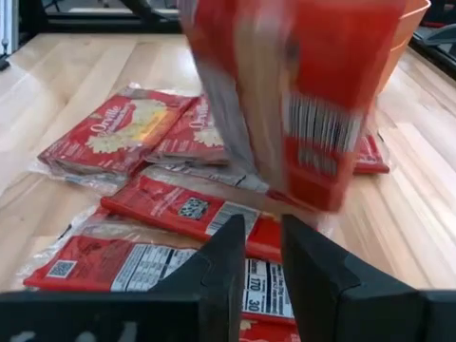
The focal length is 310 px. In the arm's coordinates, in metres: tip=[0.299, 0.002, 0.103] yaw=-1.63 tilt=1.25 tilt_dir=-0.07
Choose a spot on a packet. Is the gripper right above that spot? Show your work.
Packet: at (191, 213)
Spot straight below the gripper: (252, 319)
Gap right in the image ≈ -0.041 m
Gap up in the image ≈ 0.077 m
Image right, in the arm's axes = (cos(yaw), sin(yaw)) = (cos(-1.63), sin(-1.63)) = (-0.059, -0.998)
Image up, in the arm's axes = (-sin(yaw), cos(yaw)) = (0.998, -0.059)
Move = gap right × image right + gap up × image up = -0.041 × (-0.059, -0.998) + 0.077 × (0.998, -0.059) = (0.079, 0.036) m
Target = tip + move = (0.299, 0.002) + (0.079, 0.036) = (0.378, 0.038) m
Distance to move = √(0.079² + 0.036²) = 0.087 m
Lined up (within 0.02 m)? 0.087 ≥ 0.02, so no
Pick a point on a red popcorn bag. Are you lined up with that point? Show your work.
Red popcorn bag: at (93, 157)
Spot straight below the gripper: (252, 319)
Gap right in the image ≈ -0.145 m
Gap up in the image ≈ 0.161 m
Image right, in the arm's axes = (cos(yaw), sin(yaw)) = (cos(-1.63), sin(-1.63)) = (-0.059, -0.998)
Image up, in the arm's axes = (-sin(yaw), cos(yaw)) = (0.998, -0.059)
Move = gap right × image right + gap up × image up = -0.145 × (-0.059, -0.998) + 0.161 × (0.998, -0.059) = (0.169, 0.135) m
Target = tip + move = (0.299, 0.002) + (0.169, 0.135) = (0.468, 0.137) m
Distance to move = √(0.169² + 0.135²) = 0.216 m
Lined up (within 0.02 m)? 0.216 ≥ 0.02, so no
